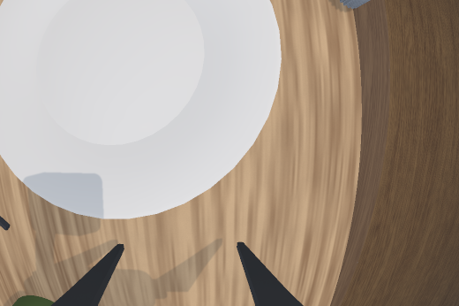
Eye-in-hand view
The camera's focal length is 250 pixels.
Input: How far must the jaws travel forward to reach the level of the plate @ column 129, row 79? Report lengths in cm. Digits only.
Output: 1.4
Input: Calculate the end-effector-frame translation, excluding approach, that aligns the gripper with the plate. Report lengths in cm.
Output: left 3.0, up 10.1
